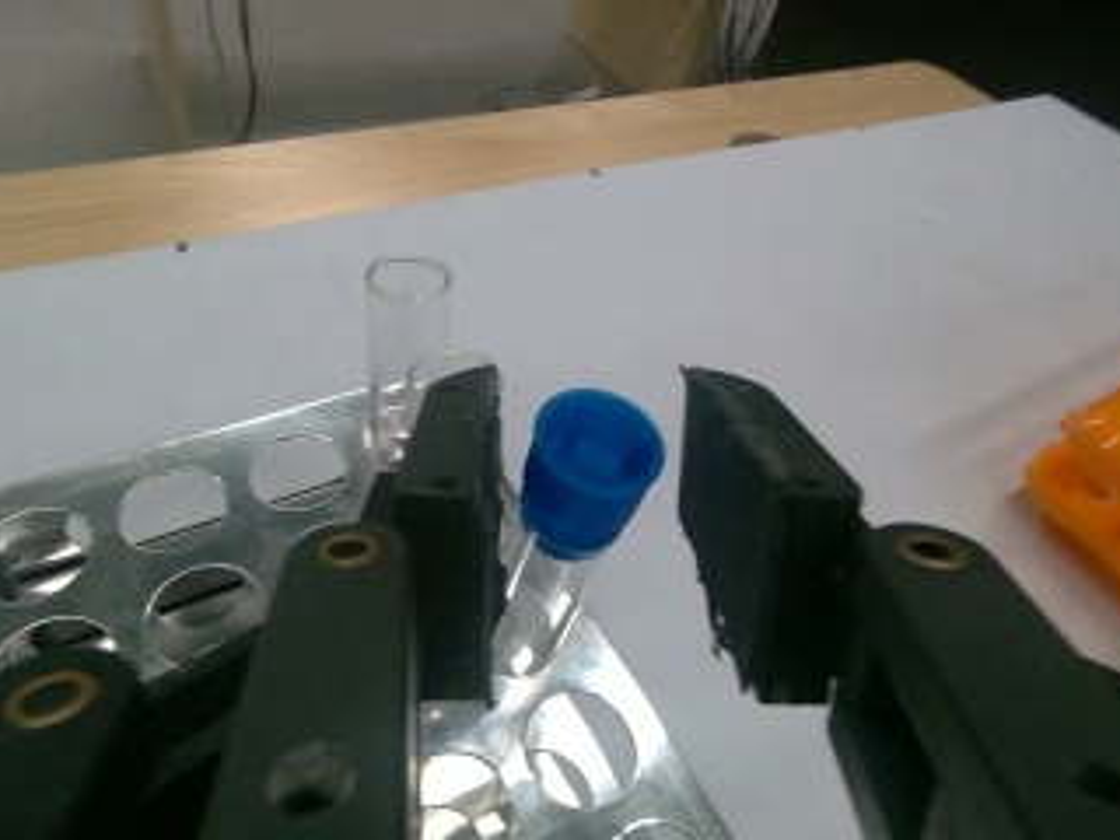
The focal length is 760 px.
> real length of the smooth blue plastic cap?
1.8 centimetres
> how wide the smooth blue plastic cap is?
1.2 centimetres
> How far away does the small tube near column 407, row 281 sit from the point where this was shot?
13.5 centimetres
